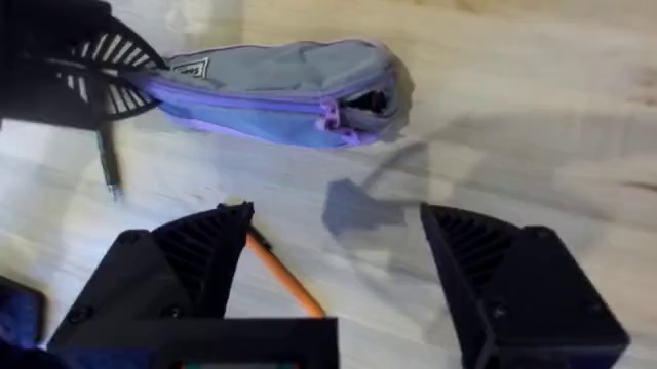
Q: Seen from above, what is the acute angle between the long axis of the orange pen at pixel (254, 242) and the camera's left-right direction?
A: 45 deg
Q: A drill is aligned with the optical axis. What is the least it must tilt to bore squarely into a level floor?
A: 16 deg
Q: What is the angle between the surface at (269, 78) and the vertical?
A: 54 deg
